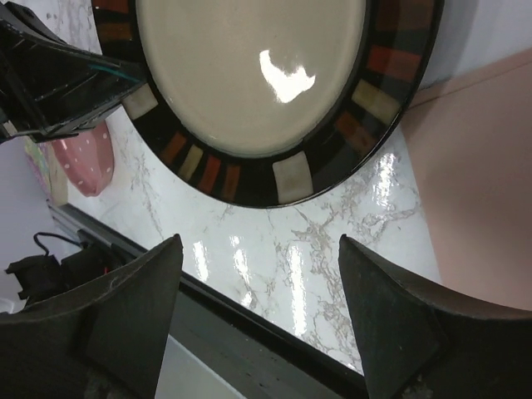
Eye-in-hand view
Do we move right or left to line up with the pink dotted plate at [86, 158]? left
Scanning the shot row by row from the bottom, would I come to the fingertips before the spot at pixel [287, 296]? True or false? false
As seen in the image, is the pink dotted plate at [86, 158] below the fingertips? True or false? false
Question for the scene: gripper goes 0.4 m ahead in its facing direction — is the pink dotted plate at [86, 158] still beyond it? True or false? false
